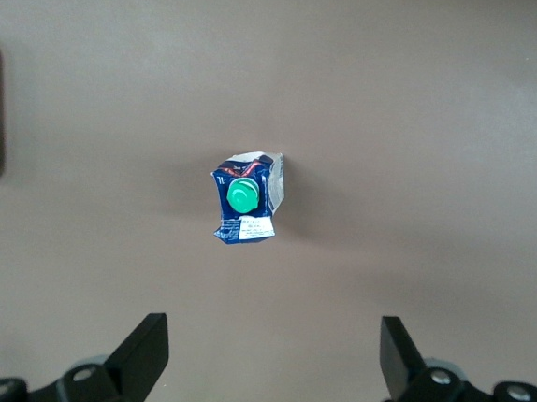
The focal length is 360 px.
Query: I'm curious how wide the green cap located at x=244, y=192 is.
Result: around 0.032 m
